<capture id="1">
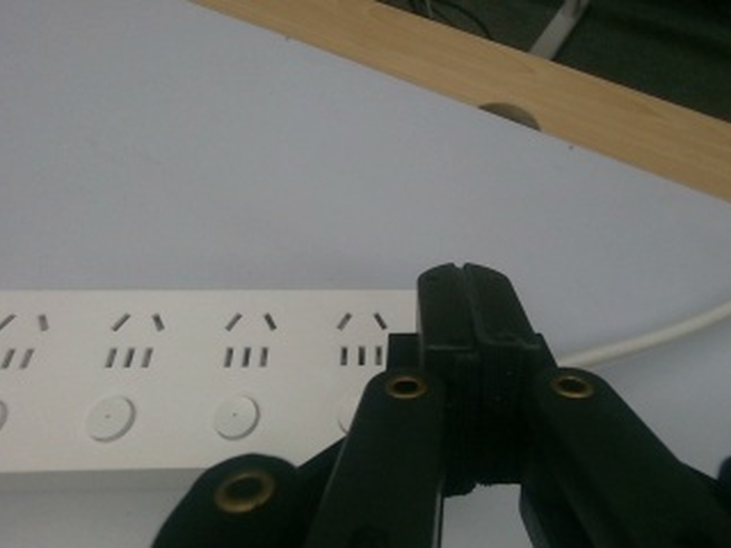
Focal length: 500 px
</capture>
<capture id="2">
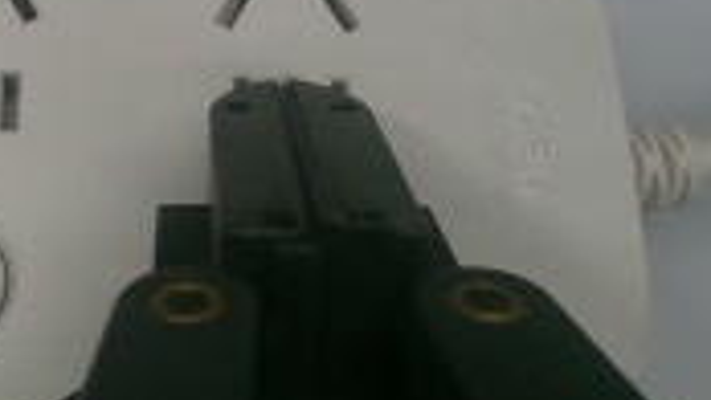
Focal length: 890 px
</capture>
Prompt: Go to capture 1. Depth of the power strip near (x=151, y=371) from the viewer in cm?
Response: 18.0 centimeters

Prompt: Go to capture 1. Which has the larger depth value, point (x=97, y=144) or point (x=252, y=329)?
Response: point (x=97, y=144)

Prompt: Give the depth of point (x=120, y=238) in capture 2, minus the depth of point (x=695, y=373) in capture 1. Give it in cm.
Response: -10.2 centimeters

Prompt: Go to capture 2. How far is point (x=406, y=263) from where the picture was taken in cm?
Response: 7.8 centimeters

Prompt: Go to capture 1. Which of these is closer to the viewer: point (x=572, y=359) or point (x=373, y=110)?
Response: point (x=572, y=359)

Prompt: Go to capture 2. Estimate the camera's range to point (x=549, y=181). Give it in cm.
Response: 12.1 centimeters

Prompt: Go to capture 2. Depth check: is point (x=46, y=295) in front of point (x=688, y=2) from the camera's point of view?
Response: yes

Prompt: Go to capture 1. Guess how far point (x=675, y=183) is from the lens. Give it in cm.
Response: 25.9 centimeters

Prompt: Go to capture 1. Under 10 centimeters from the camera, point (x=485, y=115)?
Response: no

